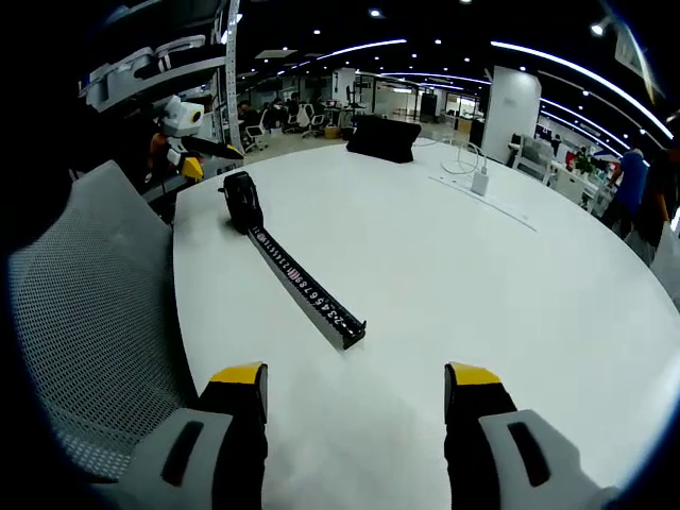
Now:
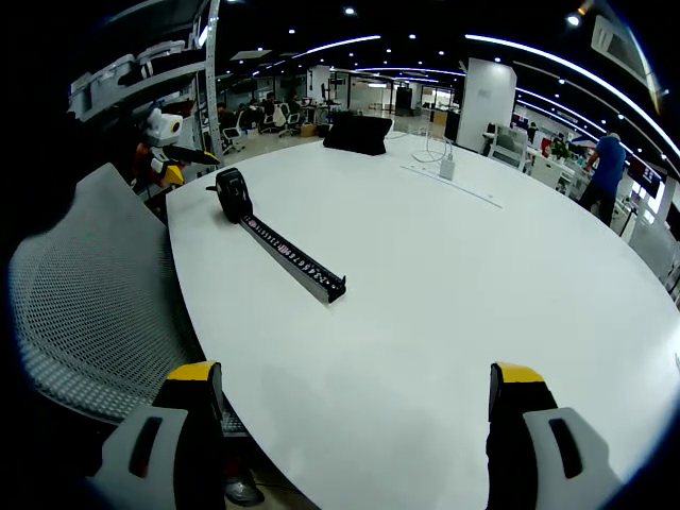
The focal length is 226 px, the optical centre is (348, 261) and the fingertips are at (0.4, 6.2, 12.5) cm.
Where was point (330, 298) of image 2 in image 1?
[345, 345]
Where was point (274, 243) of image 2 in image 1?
[284, 266]
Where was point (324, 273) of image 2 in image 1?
[340, 312]
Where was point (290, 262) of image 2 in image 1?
[300, 293]
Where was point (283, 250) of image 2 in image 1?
[293, 275]
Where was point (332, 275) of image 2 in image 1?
[349, 316]
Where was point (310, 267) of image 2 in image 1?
[324, 301]
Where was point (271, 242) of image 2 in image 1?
[280, 264]
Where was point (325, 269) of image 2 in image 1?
[342, 307]
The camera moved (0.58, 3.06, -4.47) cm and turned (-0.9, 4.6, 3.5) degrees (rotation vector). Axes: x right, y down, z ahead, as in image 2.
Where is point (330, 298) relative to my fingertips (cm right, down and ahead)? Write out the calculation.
Match in image 1: (345, 345)
Lens distortion: small
Without the rotation = (345, 345) rotated by (0.9, -4.6, -3.5) degrees = (332, 342)
Shift in y = 342 − 298 = 44 px
Pixels from centre = 342 − 261 = 81 px
Depth = (focal length × move down − pixels from centre × move ahead) ÷ shift = (226 × 3.06 − 81 × (-4.47)) ÷ 44 = (691.56 − (-362.07)) ÷ 44 = 1053.63 ÷ 44 = 23.9 cm
Right of the camera = (x − centre x) × depth ÷ focal length = (330 − 348) × 23.9 ÷ 226 = -1.9 cm
Down from the camera = (y − centre y) × depth ÷ focal length = (298 − 261) × 23.9 ÷ 226 = 3.9 cm
From the fingertips = (right, down, depth) − fingertips = (-1.9, 3.9, 23.9) − (0.4, 6.2, 12.5) = (-2.3, -2.3, 11.4) cm
Between the fingers? no
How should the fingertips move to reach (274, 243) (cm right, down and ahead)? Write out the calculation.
Match in image 1: (284, 266)
Lens distortion: small
Without the rotation = (284, 266) rotated by (0.9, -4.6, -3.5) degrees = (264, 267)
Shift in y = 267 − 243 = 24 px
Pixels from centre = 267 − 261 = 6 px
Depth = (focal length × move down − pixels from centre × move ahead) ÷ shift = (226 × 3.06 − 6 × (-4.47)) ÷ 24 = (691.56 − (-26.82)) ÷ 24 = 718.38 ÷ 24 = 29.9 cm
Right of the camera ≈ -10.2 cm
Down from the camera ≈ -2.4 cm
From the fingertips = (right, down, depth) − fingertips = (-10.2, -2.4, 29.9) − (0.4, 6.2, 12.5) = (-10.6, -8.6, 17.4) cm
Between the fingers? no
